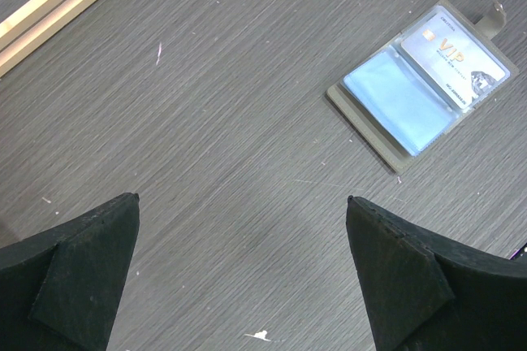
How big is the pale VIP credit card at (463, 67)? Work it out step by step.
Actual size ≈ 8.9 cm
Edges: (422, 24), (487, 93)
Apparent size = √((487 − 422)² + (93 − 24)²) = 95 px
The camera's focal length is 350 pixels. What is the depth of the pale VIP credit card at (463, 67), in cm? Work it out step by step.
Depth = focal length × actual size / apparent size = 350 × 8.9 / 95 = 32.8 cm
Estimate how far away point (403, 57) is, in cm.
33.6
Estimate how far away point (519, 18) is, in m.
0.346
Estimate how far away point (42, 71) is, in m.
0.372
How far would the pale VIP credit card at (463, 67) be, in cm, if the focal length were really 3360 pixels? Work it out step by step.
Depth = focal length × actual size / apparent size = 3360 × 8.9 / 95 = 314.8 cm
